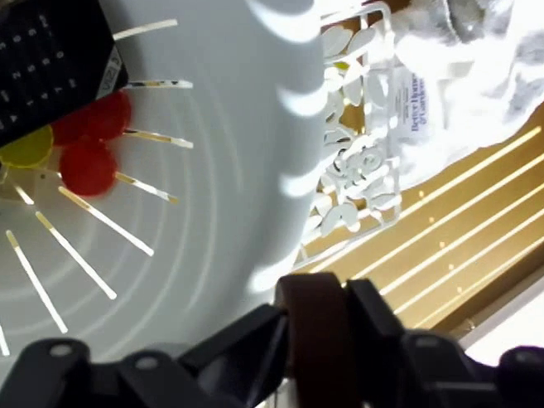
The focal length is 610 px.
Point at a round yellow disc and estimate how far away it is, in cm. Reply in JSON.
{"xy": [28, 149], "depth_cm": 29.7}
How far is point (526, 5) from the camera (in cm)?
41.8
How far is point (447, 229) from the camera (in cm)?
50.7
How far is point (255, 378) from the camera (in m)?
0.116
